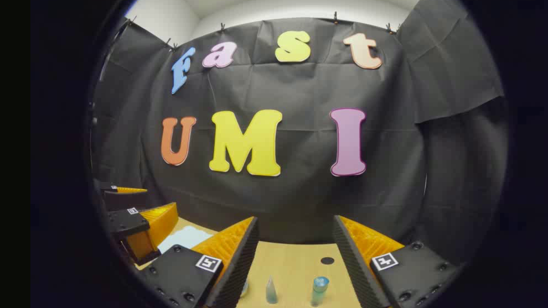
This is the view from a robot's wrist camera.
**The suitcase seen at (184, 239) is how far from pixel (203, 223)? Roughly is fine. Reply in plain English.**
The distance of pixel (203, 223) from the suitcase seen at (184, 239) is about 190 mm.

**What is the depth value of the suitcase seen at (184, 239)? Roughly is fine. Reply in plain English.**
In camera coordinates, the suitcase seen at (184, 239) has a depth of 671 mm.

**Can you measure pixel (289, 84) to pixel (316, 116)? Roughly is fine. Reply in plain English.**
The 3D distance between pixel (289, 84) and pixel (316, 116) comes to 233 mm.

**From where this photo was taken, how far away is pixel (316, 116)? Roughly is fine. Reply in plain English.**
From where the picture was taken, pixel (316, 116) is about 738 mm away.

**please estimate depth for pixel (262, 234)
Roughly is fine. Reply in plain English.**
Pixel (262, 234) appears at a camera distance of 773 mm.

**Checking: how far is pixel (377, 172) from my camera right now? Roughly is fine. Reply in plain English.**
Pixel (377, 172) is at a depth of 697 mm.

